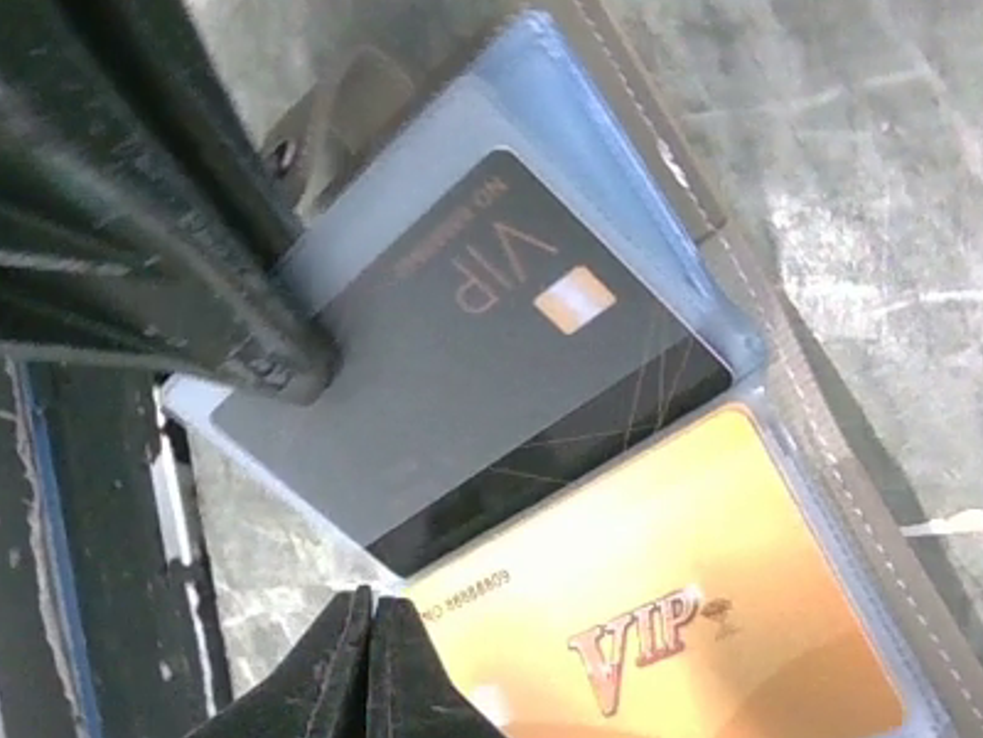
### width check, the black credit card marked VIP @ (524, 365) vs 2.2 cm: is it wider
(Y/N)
Y

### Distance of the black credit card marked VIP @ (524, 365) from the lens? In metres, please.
Somewhere near 0.179 m.

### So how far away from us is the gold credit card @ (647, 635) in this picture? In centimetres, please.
About 18.2 cm from the camera.

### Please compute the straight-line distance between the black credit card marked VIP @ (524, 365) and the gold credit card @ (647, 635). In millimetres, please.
51 mm or so.

